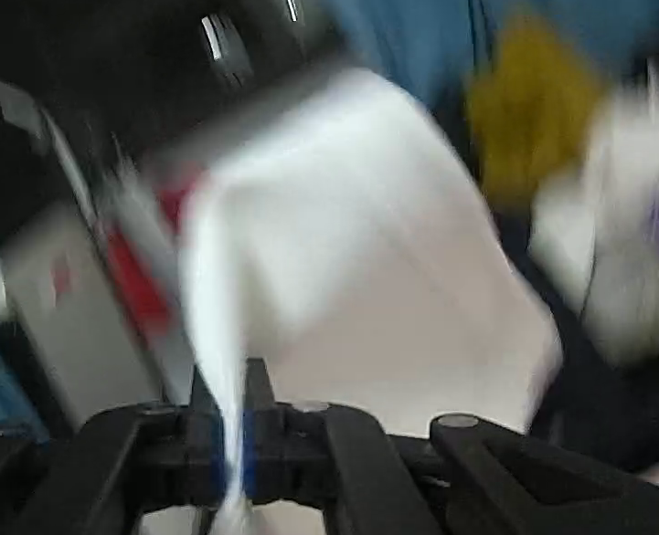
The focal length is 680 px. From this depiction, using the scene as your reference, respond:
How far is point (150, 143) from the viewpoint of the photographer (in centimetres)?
148.9

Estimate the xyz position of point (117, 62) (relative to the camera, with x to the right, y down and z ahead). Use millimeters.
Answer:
(-495, -487, 1497)

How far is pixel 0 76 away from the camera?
58.22 inches

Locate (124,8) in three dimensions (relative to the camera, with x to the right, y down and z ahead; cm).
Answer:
(-46.9, -60.9, 145.5)

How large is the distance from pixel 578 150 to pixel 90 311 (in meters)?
0.726

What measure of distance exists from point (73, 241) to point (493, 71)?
2.324 feet

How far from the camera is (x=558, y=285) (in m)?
0.846

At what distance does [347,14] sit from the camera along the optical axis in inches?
45.09

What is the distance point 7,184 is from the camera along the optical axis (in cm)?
154.7

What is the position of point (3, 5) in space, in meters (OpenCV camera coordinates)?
(-0.783, -0.640, 1.425)

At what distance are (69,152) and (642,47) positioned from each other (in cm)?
105.1

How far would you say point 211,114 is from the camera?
1.462m

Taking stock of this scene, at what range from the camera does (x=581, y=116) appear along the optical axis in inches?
35.03

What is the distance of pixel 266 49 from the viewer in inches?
58.43

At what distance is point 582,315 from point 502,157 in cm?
26.8

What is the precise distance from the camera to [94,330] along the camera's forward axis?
91.7 centimetres

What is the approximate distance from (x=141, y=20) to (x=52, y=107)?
0.464m

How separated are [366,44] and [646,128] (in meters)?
0.537
